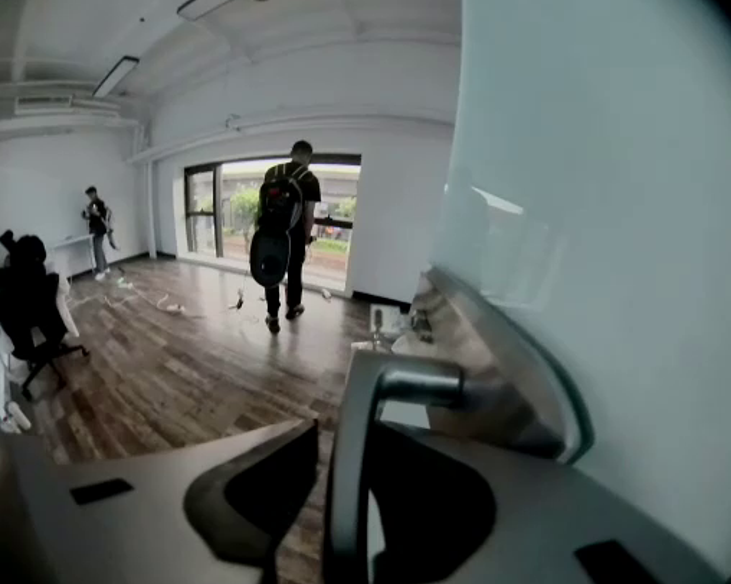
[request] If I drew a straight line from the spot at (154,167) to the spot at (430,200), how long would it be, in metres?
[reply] about 5.367 metres
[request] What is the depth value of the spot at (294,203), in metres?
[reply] about 1.559 metres
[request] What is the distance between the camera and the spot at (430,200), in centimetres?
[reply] about 243.4 centimetres
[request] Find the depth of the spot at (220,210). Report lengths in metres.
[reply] about 3.350 metres
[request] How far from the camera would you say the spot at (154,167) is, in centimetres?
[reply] about 303.9 centimetres
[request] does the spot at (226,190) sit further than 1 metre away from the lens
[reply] yes
